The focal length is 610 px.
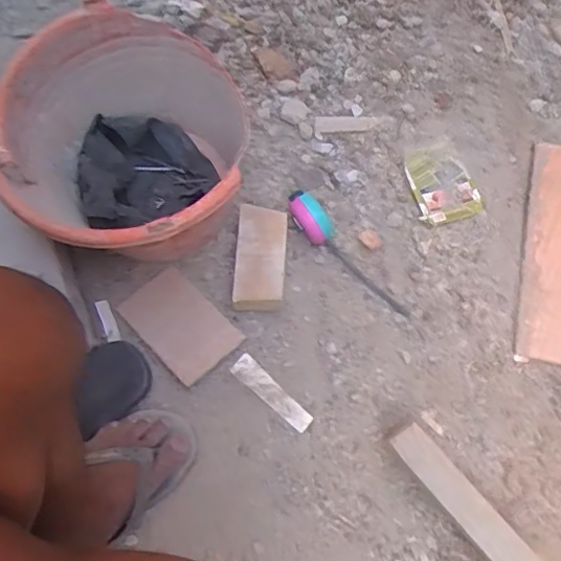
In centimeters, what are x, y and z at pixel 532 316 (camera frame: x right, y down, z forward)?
(30.5, 4.4, 73.9)

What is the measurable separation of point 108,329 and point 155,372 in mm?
83

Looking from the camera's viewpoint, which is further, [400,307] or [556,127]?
[556,127]

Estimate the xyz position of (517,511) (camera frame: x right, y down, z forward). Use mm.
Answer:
(268, 261, 689)

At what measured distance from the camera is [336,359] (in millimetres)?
739

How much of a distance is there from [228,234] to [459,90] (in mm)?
387

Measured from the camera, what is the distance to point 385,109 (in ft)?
2.797

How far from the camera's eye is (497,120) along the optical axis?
0.829m

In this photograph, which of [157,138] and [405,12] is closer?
[157,138]

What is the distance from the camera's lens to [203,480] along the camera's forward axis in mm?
689

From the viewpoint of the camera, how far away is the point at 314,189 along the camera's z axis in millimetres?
804

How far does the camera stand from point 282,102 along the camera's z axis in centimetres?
85.3

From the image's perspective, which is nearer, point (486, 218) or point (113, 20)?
point (113, 20)

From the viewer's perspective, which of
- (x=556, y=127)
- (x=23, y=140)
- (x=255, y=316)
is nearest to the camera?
(x=23, y=140)

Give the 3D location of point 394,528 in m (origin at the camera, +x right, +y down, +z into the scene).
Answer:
(0.130, 0.285, 0.700)

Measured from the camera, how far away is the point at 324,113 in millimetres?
858

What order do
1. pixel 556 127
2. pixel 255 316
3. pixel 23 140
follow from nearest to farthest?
pixel 23 140 < pixel 255 316 < pixel 556 127

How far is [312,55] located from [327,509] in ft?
2.001

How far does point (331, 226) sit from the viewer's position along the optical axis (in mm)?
775

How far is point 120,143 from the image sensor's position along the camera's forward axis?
2.584 feet

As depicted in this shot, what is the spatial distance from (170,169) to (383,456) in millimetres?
457

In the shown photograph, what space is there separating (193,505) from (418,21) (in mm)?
739

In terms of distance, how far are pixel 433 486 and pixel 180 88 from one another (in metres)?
0.559
